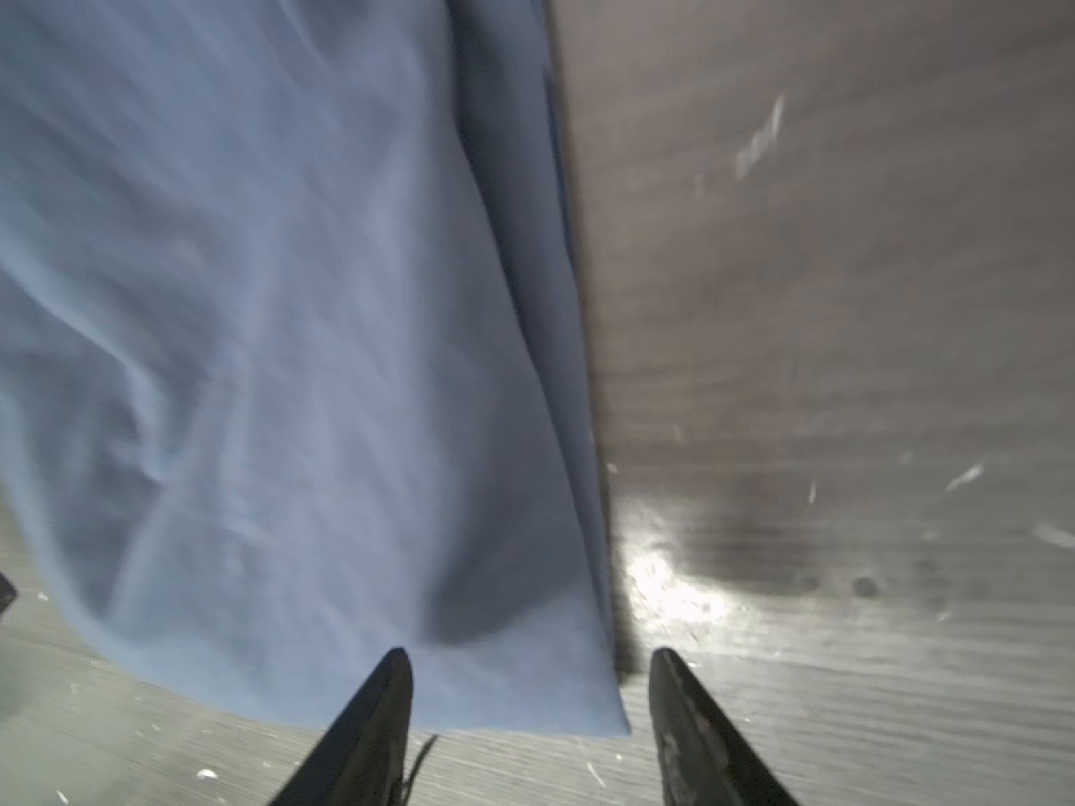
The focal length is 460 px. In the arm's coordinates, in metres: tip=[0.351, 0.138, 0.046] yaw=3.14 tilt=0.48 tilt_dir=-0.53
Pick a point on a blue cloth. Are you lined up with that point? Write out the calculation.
Blue cloth: pixel (239, 218)
Going straight down, the gripper lands at: (578, 592)
Gap right in the picture ≈ -0.074 m
Gap up in the picture ≈ 0.086 m
Picture right, in the arm's axes = (cos(yaw), sin(yaw)) = (cos(3.14), sin(3.14)) = (-1.000, 0.002)
Picture up, in the arm's axes = (-sin(yaw), cos(yaw)) = (-0.002, -1.000)
Move = gap right * picture right + gap up * picture up = -0.074 * (-1.000, 0.002) + 0.086 * (-0.002, -1.000) = (0.074, -0.086) m
New position = tip + move = (0.351, 0.138) + (0.074, -0.086) = (0.425, 0.052) m
Distance to move = sqrt(0.074^2 + (-0.086)^2) = 0.113 m
Lined up (within 0.02 m)? 0.113 >= 0.02, so no
